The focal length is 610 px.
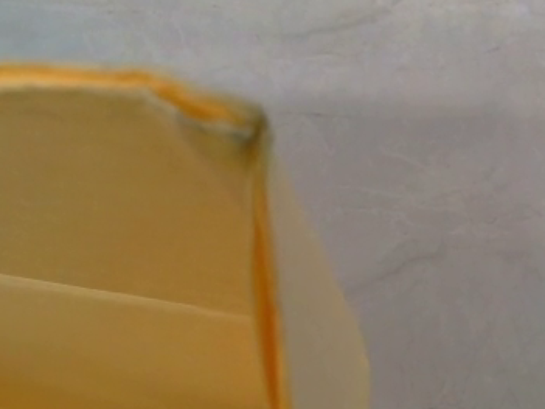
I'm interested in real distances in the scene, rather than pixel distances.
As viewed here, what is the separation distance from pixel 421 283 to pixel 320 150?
7.4 cm

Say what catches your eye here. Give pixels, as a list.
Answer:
- wall (319, 383)

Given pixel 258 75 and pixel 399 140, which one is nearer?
pixel 399 140

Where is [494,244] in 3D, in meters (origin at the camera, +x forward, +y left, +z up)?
(0.210, -0.079, -0.014)

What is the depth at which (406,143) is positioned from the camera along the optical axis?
0.245m

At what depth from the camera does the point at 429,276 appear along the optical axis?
210 mm

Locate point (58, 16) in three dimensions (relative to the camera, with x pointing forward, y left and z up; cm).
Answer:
(35.1, 11.4, 10.0)

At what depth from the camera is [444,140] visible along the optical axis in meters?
0.241

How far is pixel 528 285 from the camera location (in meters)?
0.198

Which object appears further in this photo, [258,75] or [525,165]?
[258,75]

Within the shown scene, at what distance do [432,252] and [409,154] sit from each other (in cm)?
4.6

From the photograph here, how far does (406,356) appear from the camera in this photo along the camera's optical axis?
196mm

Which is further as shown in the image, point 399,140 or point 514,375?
point 399,140

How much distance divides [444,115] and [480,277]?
7.5cm

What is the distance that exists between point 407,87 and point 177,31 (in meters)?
0.125

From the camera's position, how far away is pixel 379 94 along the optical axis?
26.3cm

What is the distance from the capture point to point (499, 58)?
25.7cm

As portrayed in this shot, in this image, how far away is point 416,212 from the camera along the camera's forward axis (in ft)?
0.740
